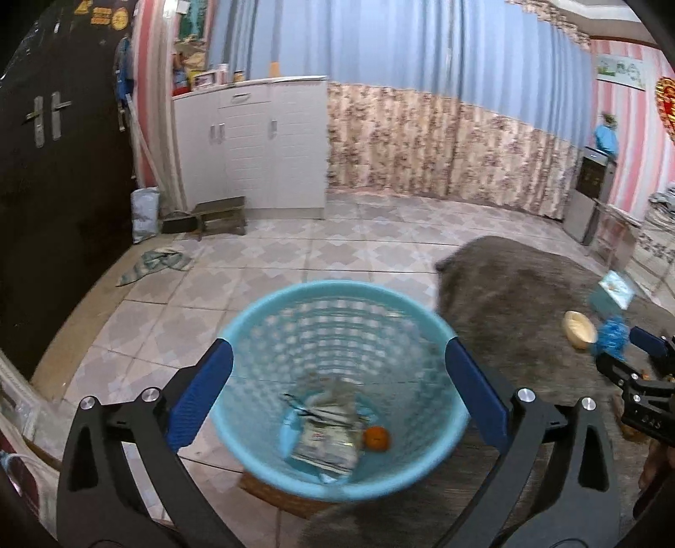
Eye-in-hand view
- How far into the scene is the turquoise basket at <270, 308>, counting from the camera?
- 11.6 inches
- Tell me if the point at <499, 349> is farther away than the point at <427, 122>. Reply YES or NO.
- NO
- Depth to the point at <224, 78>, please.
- 47.0 inches
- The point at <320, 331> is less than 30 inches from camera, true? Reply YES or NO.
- YES
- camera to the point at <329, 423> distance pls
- 14.0 inches
